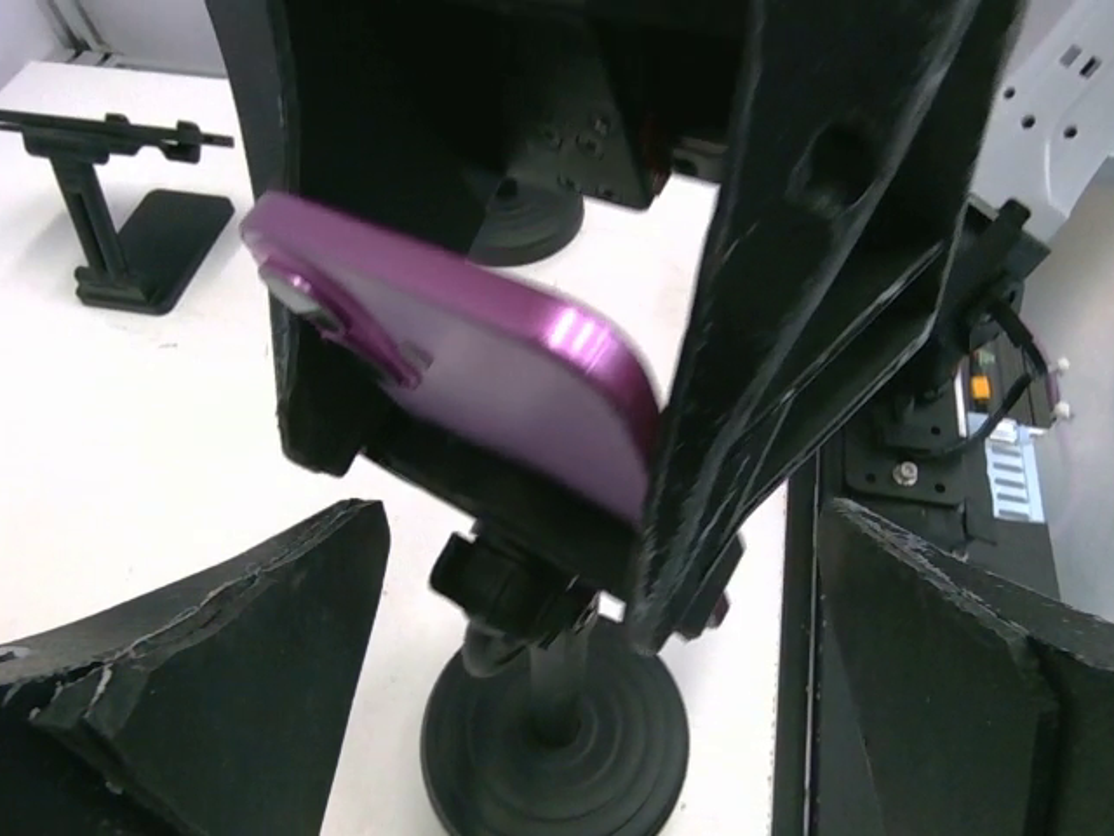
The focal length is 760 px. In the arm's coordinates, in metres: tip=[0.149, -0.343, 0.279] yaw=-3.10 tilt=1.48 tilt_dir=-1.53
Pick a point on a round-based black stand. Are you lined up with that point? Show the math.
Round-based black stand: pixel (557, 735)
Going straight down, the gripper lands at: (598, 520)
Error right in the picture ≈ -0.019 m
Error up in the picture ≈ 0.004 m
Picture right, in the arm's axes = (cos(yaw), sin(yaw)) = (cos(-3.10), sin(-3.10)) = (-0.999, -0.042)
Picture up, in the arm's axes = (-sin(yaw), cos(yaw)) = (0.042, -0.999)
Move = error right × picture right + error up × picture up = -0.019 × (-0.999, -0.042) + 0.004 × (0.042, -0.999) = (0.019, -0.003) m
New position = tip + move = (0.149, -0.343) + (0.019, -0.003) = (0.168, -0.346) m
Length of the move = √(0.019² + (-0.003)²) = 0.019 m
Lined up (within 0.02 m)? 0.019 < 0.02, so yes
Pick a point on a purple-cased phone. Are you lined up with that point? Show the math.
Purple-cased phone: pixel (507, 364)
Going straight down, the gripper lands at: (598, 520)
Error right in the picture ≈ -0.012 m
Error up in the picture ≈ -0.006 m, ignoring height (the point only appears above the landing spot because of the viewpoint)
Picture right, in the arm's axes = (cos(yaw), sin(yaw)) = (cos(-3.10), sin(-3.10)) = (-0.999, -0.042)
Picture up, in the arm's axes = (-sin(yaw), cos(yaw)) = (0.042, -0.999)
Move = error right × picture right + error up × picture up = -0.012 × (-0.999, -0.042) + (-0.006) × (0.042, -0.999) = (0.012, 0.006) m
New position = tip + move = (0.149, -0.343) + (0.012, 0.006) = (0.161, -0.337) m
Length of the move = √(0.012² + 0.006²) = 0.013 m
Lined up (within 0.02 m)? 0.013 < 0.02, so yes
